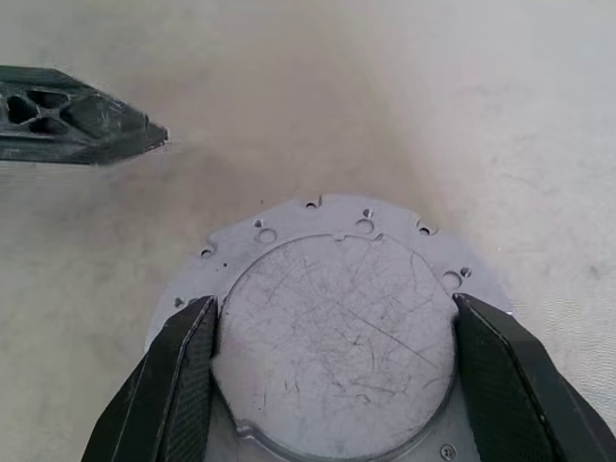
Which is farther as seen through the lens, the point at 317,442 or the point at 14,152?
the point at 14,152

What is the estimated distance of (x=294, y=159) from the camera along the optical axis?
0.558ft

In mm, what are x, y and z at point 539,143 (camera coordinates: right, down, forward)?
(84, -32, 167)

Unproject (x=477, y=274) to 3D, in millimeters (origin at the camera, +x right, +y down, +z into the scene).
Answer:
(41, 11, 112)

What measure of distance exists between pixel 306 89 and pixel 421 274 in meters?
0.12

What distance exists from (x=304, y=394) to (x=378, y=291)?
0.03 m

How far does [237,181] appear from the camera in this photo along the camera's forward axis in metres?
0.17

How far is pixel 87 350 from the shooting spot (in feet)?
0.42

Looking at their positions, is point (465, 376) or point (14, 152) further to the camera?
point (14, 152)

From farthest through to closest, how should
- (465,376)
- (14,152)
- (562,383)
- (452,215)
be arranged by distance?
(452,215)
(14,152)
(465,376)
(562,383)

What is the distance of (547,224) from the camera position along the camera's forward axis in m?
0.15

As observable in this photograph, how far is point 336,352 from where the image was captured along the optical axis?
0.314 feet

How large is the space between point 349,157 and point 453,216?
4.3cm

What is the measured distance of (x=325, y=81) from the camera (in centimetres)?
19.6

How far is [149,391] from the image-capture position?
7.0 cm

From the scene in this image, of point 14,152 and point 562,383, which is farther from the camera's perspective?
point 14,152

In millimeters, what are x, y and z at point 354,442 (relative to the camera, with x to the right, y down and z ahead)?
(9, 41, 85)

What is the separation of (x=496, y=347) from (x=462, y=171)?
9.3 centimetres

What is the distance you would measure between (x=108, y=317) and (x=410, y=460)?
0.318 feet

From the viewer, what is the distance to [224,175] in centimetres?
16.7

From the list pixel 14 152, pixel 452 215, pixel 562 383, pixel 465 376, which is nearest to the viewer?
pixel 562 383

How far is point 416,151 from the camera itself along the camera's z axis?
0.17m
